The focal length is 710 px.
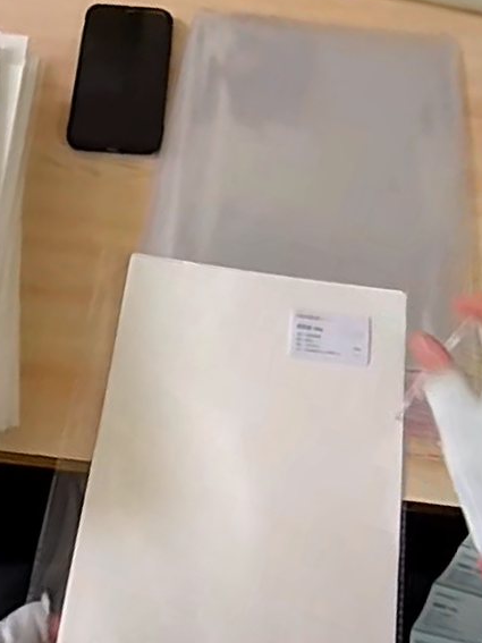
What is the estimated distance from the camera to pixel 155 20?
0.64m

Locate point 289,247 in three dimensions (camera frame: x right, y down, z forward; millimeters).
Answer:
(40, -62, 582)

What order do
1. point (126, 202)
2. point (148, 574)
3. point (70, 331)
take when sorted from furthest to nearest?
1. point (126, 202)
2. point (70, 331)
3. point (148, 574)

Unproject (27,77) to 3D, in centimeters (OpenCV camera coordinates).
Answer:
(-16.6, -19.1, 53.9)

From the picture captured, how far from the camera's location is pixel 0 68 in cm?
52.2

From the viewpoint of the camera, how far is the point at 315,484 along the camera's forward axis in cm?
49.8

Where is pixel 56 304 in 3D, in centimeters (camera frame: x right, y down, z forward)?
(-13.9, -1.3, 52.7)

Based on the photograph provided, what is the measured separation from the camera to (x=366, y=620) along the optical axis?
0.47m

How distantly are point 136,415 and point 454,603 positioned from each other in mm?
277

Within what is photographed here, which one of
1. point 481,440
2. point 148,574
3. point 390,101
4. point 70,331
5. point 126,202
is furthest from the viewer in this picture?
point 390,101

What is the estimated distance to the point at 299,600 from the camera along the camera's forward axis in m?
0.47

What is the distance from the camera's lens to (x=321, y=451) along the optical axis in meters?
0.51

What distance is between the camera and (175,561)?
46.8 cm

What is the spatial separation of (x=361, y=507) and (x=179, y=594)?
0.443 feet

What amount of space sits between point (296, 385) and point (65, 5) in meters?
0.42

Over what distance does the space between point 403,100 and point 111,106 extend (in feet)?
0.86

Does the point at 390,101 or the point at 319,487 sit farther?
the point at 390,101

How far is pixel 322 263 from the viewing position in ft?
1.90

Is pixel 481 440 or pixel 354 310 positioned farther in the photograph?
pixel 354 310

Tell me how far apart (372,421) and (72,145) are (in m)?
0.33

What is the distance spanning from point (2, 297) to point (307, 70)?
1.148ft

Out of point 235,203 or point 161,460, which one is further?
point 235,203

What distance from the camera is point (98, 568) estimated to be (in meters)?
0.46
